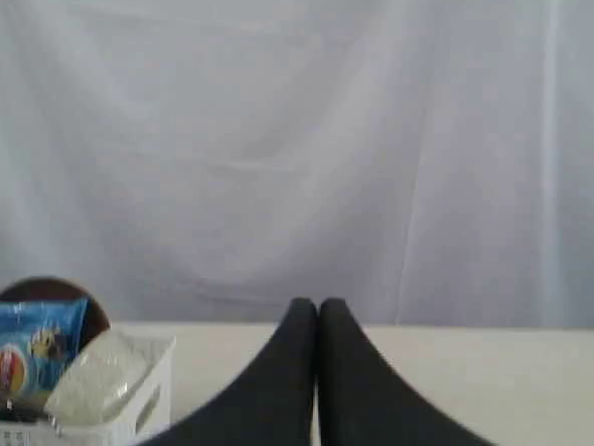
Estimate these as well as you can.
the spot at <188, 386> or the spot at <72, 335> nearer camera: The spot at <72, 335>
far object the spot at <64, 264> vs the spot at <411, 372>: The spot at <64, 264>
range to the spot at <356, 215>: 75.2 cm
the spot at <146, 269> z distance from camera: 79.0 cm
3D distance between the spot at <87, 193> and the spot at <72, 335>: 33.7 cm
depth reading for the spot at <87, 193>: 75.6 cm
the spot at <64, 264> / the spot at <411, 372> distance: 54.7 cm
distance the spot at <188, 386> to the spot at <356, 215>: 34.3 cm
